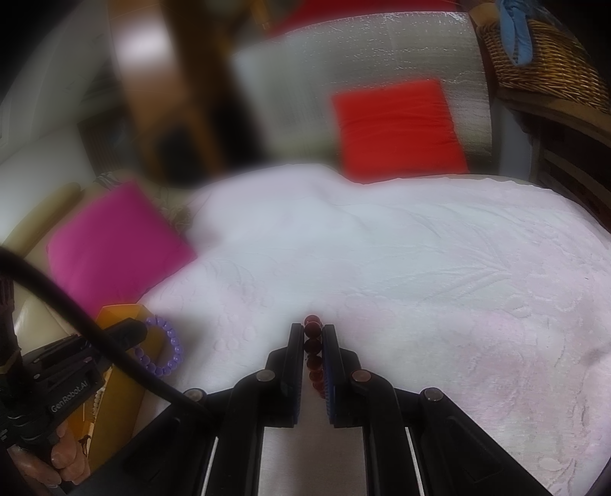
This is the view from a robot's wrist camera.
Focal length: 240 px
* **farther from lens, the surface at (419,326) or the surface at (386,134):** The surface at (386,134)
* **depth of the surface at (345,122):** 27.3 inches
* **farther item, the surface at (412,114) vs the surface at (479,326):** The surface at (412,114)
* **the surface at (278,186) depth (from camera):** 21.8 inches
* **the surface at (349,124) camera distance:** 26.8 inches
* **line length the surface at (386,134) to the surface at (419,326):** 24.8 inches
